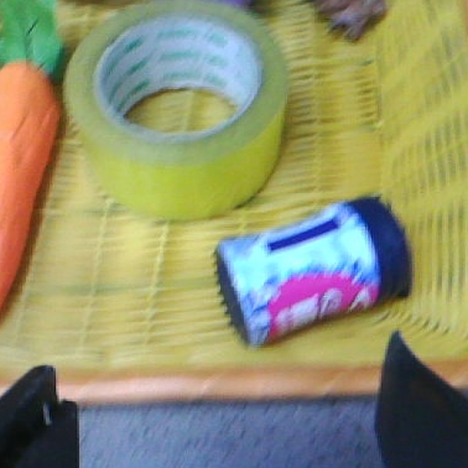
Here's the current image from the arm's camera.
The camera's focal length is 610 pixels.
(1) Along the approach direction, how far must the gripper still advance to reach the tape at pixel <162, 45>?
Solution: Approximately 25.4 cm.
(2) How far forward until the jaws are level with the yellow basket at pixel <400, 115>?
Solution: Approximately 23.7 cm.
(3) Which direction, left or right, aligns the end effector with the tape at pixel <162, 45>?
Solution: Left.
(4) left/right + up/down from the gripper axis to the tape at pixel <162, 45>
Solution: Left by 3.1 cm, up by 5.2 cm.
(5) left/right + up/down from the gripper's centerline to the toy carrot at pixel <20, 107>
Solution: Left by 10.3 cm, up by 2.3 cm.
